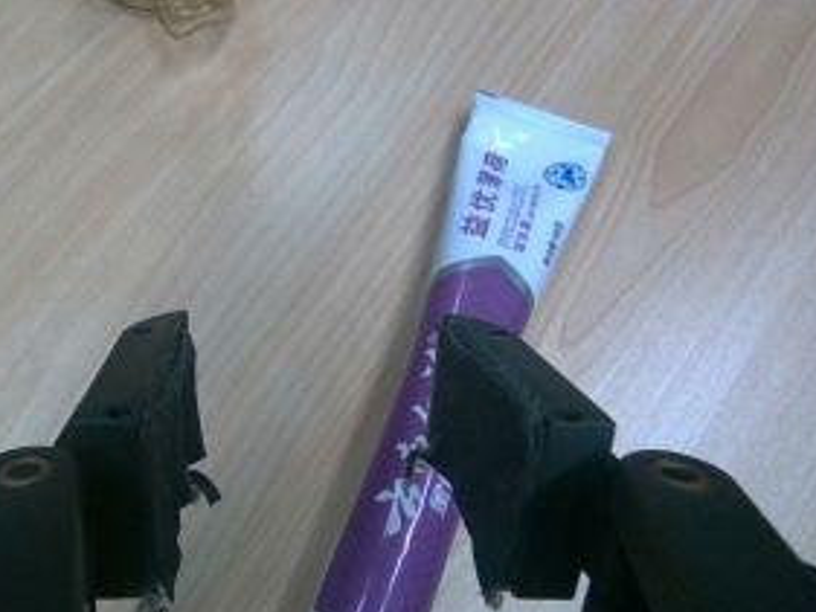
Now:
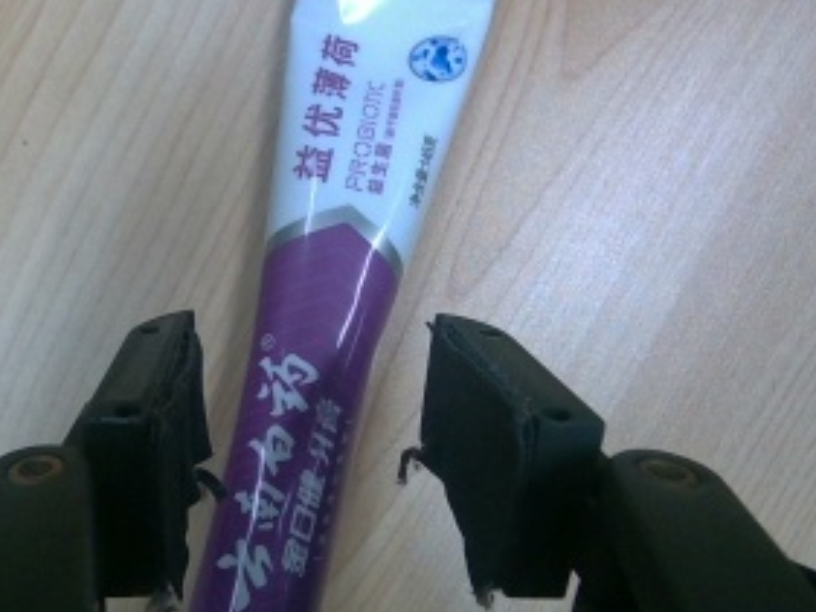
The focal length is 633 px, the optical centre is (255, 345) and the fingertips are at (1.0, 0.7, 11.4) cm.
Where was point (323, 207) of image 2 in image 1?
[481, 254]
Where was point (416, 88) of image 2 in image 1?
[549, 191]
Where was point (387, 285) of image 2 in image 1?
[522, 317]
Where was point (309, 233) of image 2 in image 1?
[468, 270]
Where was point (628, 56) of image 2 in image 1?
[702, 198]
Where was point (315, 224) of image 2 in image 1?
[473, 265]
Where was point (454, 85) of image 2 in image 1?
[576, 193]
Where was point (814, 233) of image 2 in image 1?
out of view
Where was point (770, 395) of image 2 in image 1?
out of view
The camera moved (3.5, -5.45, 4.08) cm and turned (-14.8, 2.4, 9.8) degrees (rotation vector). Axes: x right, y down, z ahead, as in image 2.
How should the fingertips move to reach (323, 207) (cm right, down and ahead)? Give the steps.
In image 1: (481, 254)
Lens distortion: small
Corrected for the turn = (481, 254) rotated by (14.8, -2.4, -9.8) degrees = (434, 41)
Parallax in y = 41 - 207 = -166 px
Pixels from centre = 41 - 345 = -304 px
Depth = (focal length * move down - pixels from centre * move ahead) / parallax = (633 * (-5.45) - (-304) * 4.08) / (-166) = (-3449.85 - (-1240.32)) / (-166) = -2209.53 / (-166) = 13.3 cm
Right of the camera = (x - centre x) * depth / focal length = (323 - 255) * 13.3 / 633 = 1.4 cm
Down from the camera = (y - centre y) * depth / focal length = (207 - 345) * 13.3 / 633 = -2.9 cm
Offset = (right, down, depth) - fingertips = (1.4, -2.9, 13.3) - (1.0, 0.7, 11.4) = (0.4, -3.6, 1.9) cm
If I closed now, would that point be between the fingertips? no
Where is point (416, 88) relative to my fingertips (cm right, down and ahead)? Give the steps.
In image 1: (549, 191)
Lens distortion: small
Corrected for the turn = (549, 191) rotated by (14.8, -2.4, -9.8) degrees = (501, -46)
Parallax in y = -46 - 88 = -134 px
Pixels from centre = -46 - 345 = -391 px
Depth = (focal length * move down - pixels from centre * move ahead) / parallax = (633 * (-5.45) - (-391) * 4.08) / (-134) = (-3449.85 - (-1595.28)) / (-134) = -1854.57 / (-134) = 13.8 cm
Right of the camera = (x - centre x) * depth / focal length = (416 - 255) * 13.8 / 633 = 3.5 cm
Down from the camera = (y - centre y) * depth / focal length = (88 - 345) * 13.8 / 633 = -5.6 cm
Offset = (right, down, depth) - fingertips = (3.5, -5.6, 13.8) - (1.0, 0.7, 11.4) = (2.5, -6.3, 2.4) cm
If I closed now, would that point be between the fingertips? no
